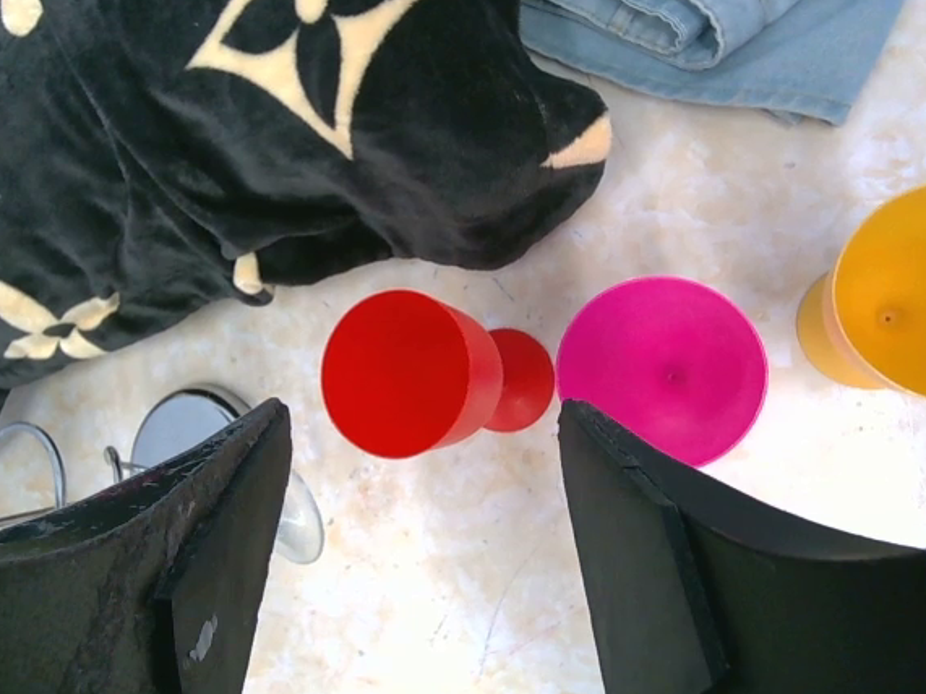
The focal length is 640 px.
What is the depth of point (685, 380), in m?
0.27
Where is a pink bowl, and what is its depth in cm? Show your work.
Position in the image: (662, 352)
Edges: (580, 313), (760, 409)
Apparent size = sqrt((760 - 580)**2 + (409 - 313)**2) = 204 px
Actual size ~ 8.1 cm
Distance from the camera = focal length * actual size / apparent size = 640 * 8.1 / 204 = 25.4 cm
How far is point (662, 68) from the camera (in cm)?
42.6
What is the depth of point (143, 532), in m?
0.08
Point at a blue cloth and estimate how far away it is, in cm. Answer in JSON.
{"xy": [724, 18], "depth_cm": 37.9}
